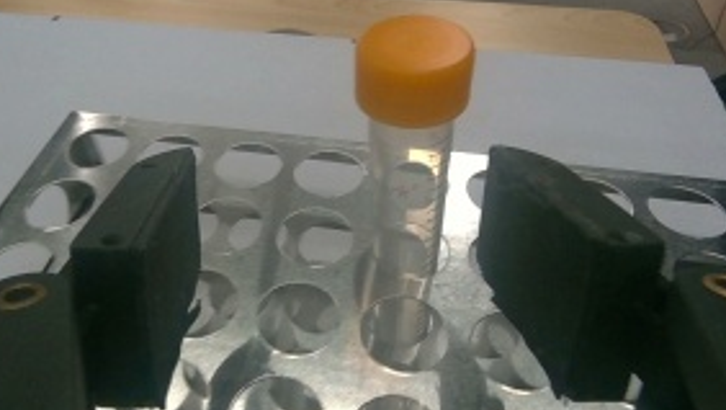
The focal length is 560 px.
Edge to edge, how wide is the orange cap @ x=415, y=50 (meters)?
0.019
Measure how far the orange cap @ x=415, y=50 and the perforated metal rack @ x=359, y=395 are from each other. Use meters.
0.067
